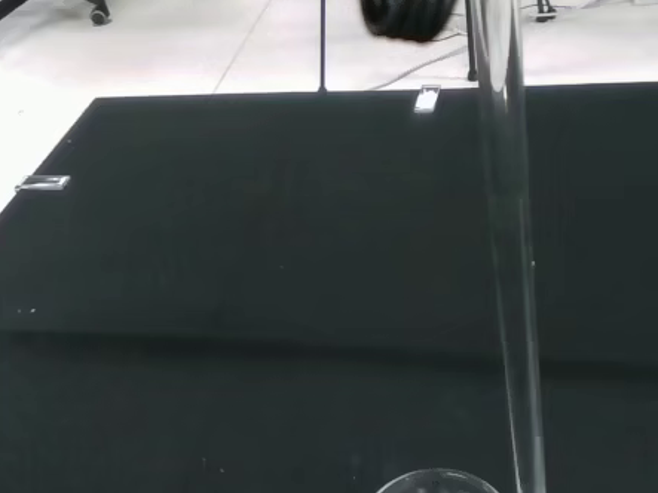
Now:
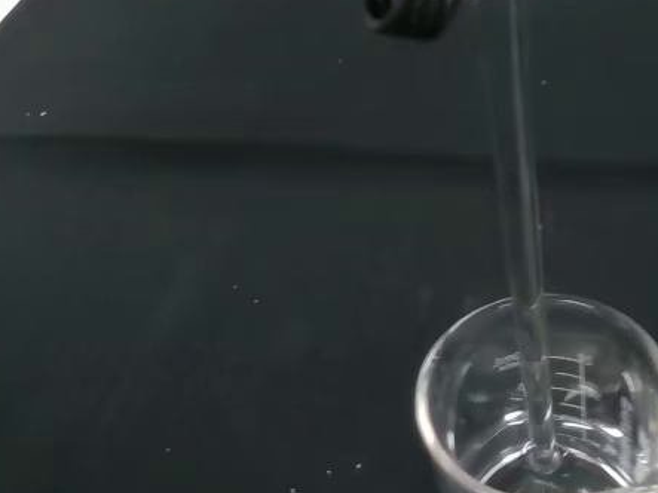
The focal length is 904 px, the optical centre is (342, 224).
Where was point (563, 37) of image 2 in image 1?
[453, 249]
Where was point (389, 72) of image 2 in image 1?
[320, 275]
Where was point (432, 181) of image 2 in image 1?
[357, 368]
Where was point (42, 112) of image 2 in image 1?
[31, 309]
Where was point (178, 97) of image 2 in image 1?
[148, 296]
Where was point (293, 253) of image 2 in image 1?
[248, 429]
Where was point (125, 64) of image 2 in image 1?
[100, 267]
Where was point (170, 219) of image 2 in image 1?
[145, 402]
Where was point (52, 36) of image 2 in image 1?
[35, 241]
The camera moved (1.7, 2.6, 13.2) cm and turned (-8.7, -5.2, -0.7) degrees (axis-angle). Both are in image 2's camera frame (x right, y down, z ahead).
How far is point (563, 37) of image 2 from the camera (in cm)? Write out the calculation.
In image 1: (453, 249)
Lens distortion: small
Without the rotation = (453, 249) rotated by (8.7, 5.2, 0.7) degrees = (539, 112)
Disparity in y = 112 - 37 = 75 px
Pixels from centre = 112 - 224 = -112 px
Depth = (focal length · move down - pixels from centre · move ahead) / disparity = (904 · 2.6 - (-112) · 13.2) / 75 = (2350.4 - (-1478.4)) / 75 = 3828.8 / 75 = 51.1 cm
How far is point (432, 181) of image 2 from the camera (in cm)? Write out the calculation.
In image 1: (357, 368)
Lens distortion: small
Without the rotation = (357, 368) rotated by (8.7, 5.2, 0.7) degrees = (438, 231)
Disparity in y = 231 - 181 = 50 px
Pixels from centre = 231 - 224 = 7 px
Depth = (focal length · move down - pixels from centre · move ahead) / disparity = (904 · 2.6 - 7 · 13.2) / 50 = (2350.4 - 92.4) / 50 = 2258 / 50 = 45.2 cm
